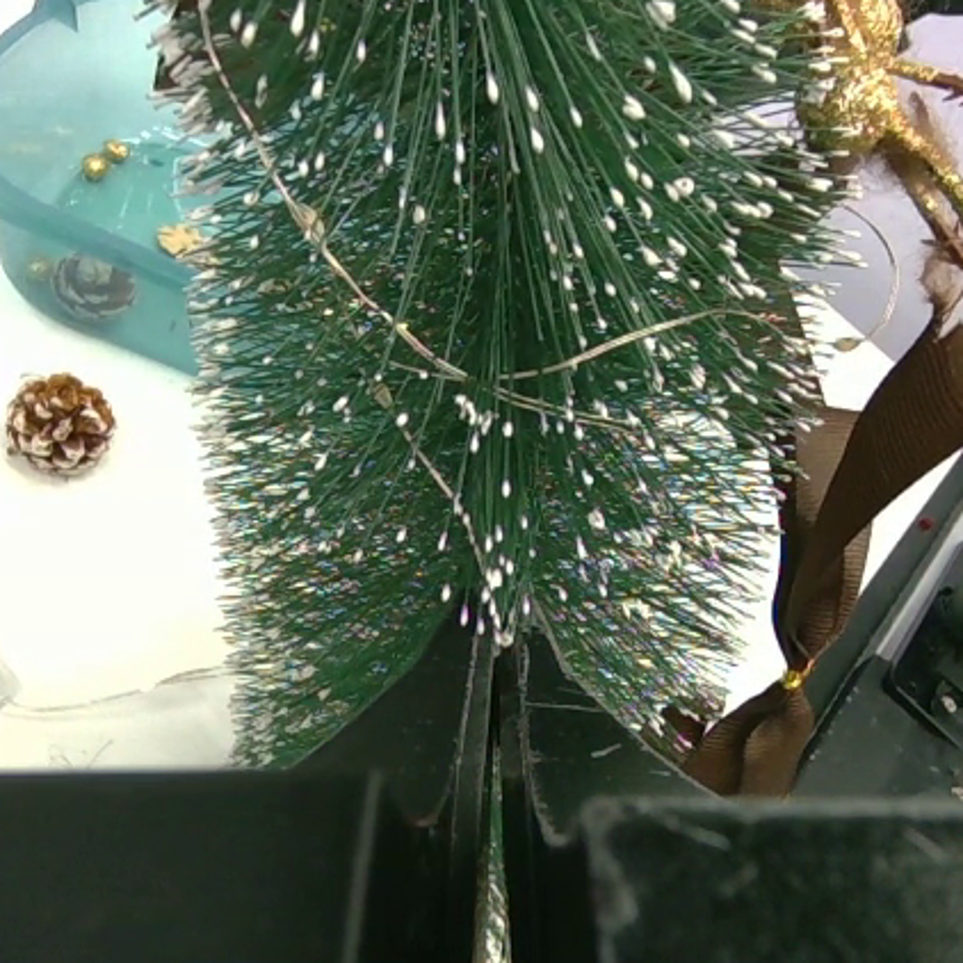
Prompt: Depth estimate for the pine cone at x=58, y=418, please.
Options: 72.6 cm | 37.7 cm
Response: 37.7 cm

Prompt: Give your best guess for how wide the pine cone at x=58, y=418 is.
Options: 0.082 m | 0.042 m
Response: 0.042 m

